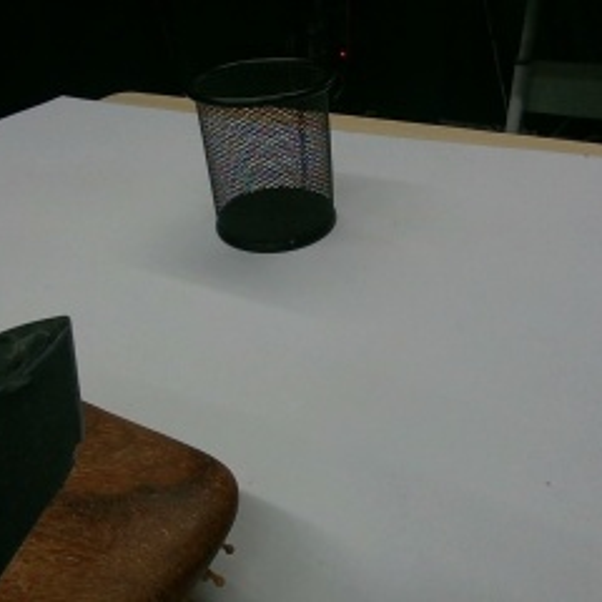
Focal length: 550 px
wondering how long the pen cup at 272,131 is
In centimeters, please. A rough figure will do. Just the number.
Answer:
12
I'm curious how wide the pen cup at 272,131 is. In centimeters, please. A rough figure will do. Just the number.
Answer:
7
